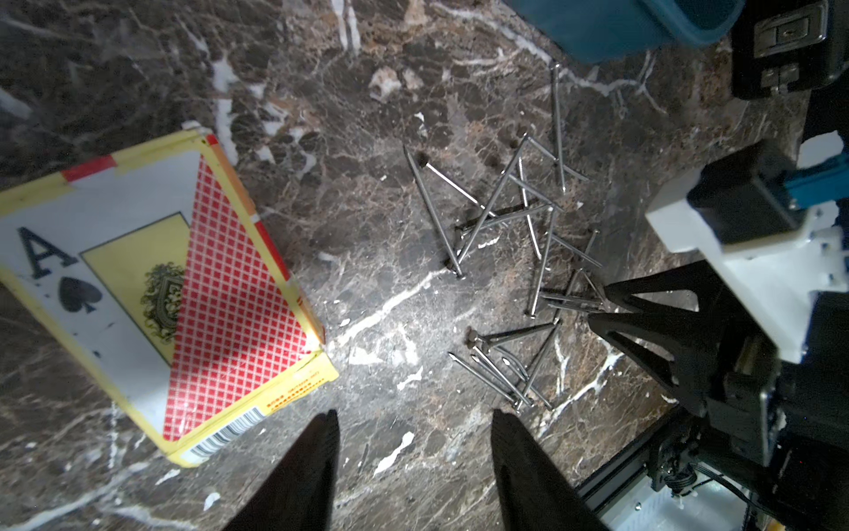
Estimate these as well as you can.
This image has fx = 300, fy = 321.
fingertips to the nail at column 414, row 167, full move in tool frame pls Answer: 0.2 cm to the left, then 5.8 cm up, then 9.5 cm forward
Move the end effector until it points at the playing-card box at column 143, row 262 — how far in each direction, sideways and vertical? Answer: 9.0 cm to the left, then 4.3 cm up
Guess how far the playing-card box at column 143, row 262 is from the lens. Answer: 9.8 cm
